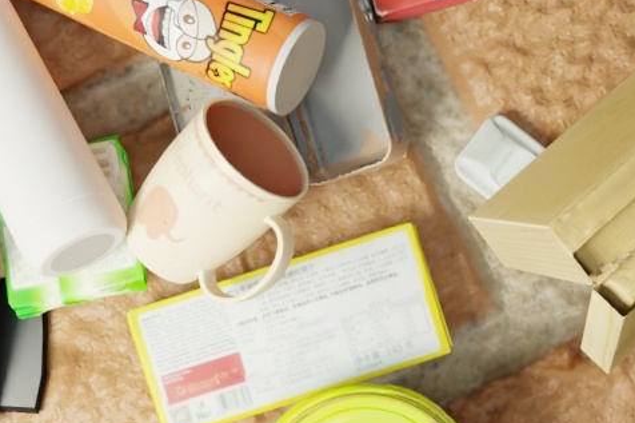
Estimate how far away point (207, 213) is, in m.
0.73
